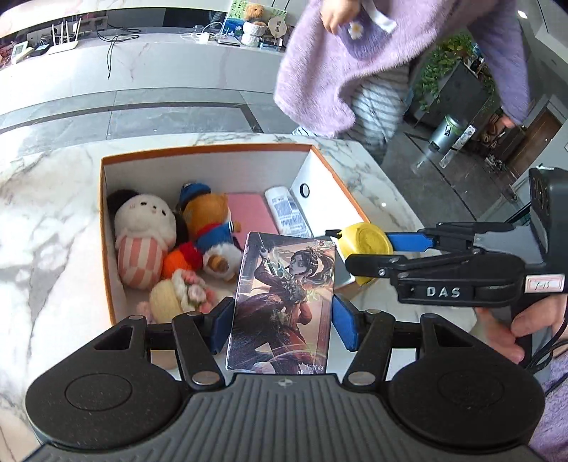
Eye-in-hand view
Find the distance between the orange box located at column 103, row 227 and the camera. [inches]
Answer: Maybe 7.6 in.
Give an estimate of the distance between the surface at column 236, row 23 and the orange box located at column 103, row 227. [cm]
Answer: It's about 173.1 cm.
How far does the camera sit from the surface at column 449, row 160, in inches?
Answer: Maybe 96.2 in.
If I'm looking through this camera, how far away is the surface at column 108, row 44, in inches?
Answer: It's roughly 34.7 in from the lens.
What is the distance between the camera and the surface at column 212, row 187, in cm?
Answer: The depth is 35.3 cm.
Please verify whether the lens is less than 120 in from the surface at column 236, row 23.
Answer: Yep
